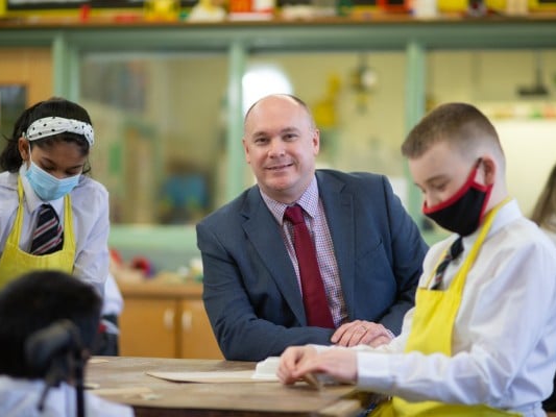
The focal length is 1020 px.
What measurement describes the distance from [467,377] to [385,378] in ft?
0.54

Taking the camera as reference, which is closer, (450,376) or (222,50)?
(450,376)

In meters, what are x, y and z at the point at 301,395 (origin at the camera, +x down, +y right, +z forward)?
(0.39, 0.05, 2.11)

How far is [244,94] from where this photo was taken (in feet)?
19.1

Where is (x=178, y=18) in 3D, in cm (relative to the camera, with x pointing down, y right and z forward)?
(-105, -55, 560)

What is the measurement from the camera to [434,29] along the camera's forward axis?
5.45 meters

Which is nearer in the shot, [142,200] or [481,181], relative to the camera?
[481,181]

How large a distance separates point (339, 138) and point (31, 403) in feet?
14.6

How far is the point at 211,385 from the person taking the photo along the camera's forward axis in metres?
2.26

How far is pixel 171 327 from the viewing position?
542 cm

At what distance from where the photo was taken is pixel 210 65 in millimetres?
5919

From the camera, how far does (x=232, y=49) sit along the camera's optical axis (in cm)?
571

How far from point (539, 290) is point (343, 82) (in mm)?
4022

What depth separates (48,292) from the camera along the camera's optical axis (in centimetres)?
179

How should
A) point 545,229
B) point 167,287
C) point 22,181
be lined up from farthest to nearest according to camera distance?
point 167,287 > point 545,229 > point 22,181

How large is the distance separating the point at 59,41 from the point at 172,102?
806 mm

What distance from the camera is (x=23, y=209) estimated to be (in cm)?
292

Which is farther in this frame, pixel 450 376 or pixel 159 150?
pixel 159 150

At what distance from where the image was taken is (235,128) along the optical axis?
5801mm

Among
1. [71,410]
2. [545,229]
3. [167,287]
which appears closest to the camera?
[71,410]

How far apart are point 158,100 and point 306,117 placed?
3291 mm

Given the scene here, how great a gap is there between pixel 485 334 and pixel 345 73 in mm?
4005

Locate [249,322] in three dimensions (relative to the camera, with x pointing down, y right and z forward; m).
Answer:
(0.31, -0.08, 2.80)
